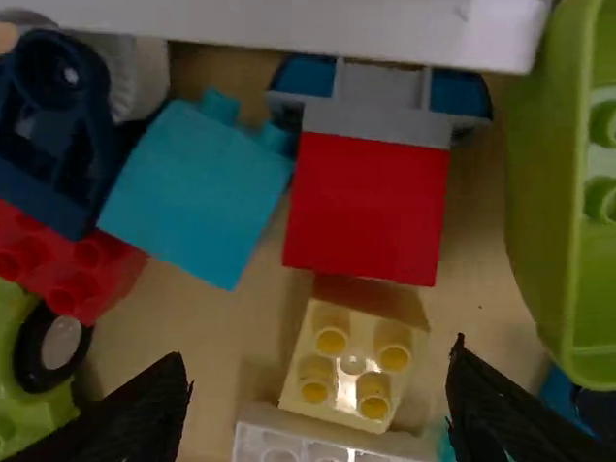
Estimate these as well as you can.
measured distance the red block at (366, 205) to the white block at (317, 446): 9 cm
measured distance pixel (465, 165) to the pale yellow block at (355, 357): 6 cm
measured distance pixel (243, 445) to pixel (63, 228): 9 cm
measured distance pixel (554, 206) to pixel (220, 104): 7 cm
measured distance pixel (220, 329) to pixel (402, 177): 8 cm
